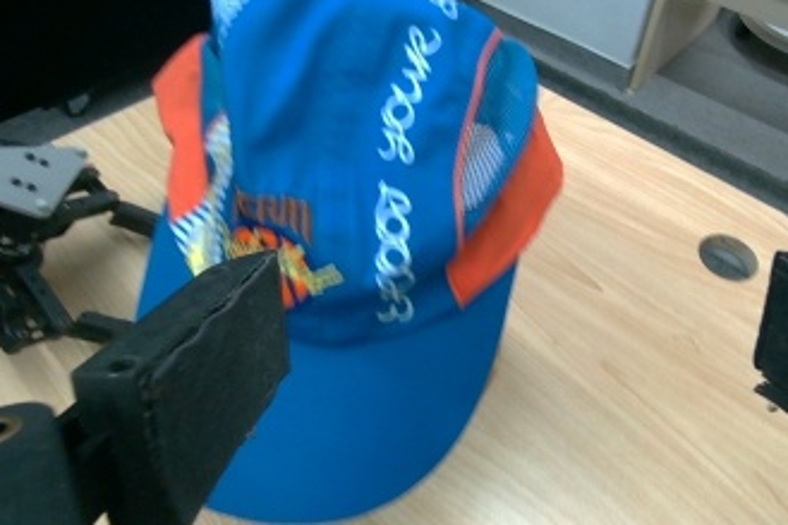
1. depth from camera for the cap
Estimated at 0.175 m.
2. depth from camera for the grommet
Estimated at 0.440 m.
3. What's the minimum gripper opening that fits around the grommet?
Probably around 0.049 m.
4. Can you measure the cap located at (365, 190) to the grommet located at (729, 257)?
Somewhere around 0.368 m.
